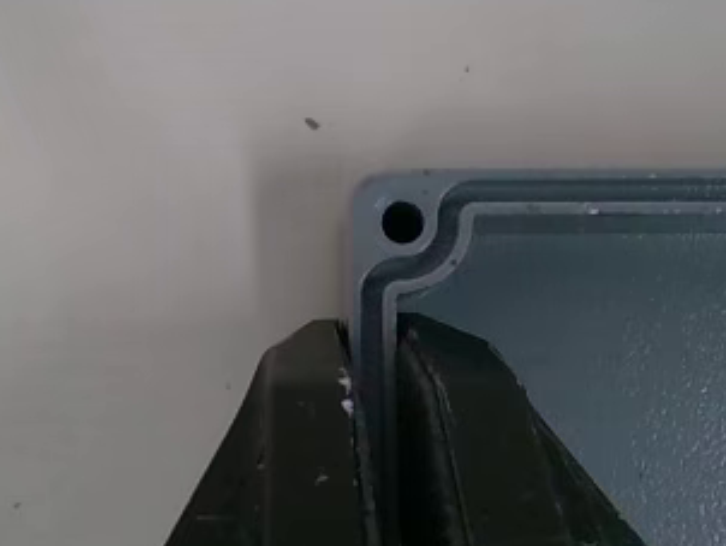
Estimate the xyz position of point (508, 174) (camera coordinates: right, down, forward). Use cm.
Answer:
(1.4, -0.9, 9.2)

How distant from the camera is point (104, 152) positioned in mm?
102

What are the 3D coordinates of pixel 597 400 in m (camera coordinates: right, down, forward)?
(0.025, 0.013, 0.102)

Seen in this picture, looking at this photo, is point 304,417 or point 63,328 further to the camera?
point 63,328

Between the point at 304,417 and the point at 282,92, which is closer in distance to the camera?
the point at 304,417

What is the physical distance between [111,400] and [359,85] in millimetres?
44

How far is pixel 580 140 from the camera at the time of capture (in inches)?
4.15

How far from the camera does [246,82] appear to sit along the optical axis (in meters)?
0.104

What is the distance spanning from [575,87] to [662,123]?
0.40 inches

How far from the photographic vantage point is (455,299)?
10.2cm

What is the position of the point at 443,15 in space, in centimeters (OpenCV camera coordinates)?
(0.9, -2.8, 10.6)

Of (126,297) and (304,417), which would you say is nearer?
(304,417)

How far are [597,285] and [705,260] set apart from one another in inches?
0.47

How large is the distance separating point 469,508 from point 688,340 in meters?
0.046

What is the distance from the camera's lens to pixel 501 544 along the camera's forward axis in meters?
0.065

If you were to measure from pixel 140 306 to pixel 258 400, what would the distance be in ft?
0.099

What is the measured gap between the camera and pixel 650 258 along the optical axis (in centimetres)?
10.3

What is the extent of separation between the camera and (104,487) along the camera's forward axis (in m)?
0.101

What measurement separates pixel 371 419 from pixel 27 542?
0.041 m

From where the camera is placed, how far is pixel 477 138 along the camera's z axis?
0.105 metres

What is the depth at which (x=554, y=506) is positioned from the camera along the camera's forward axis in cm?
6.8
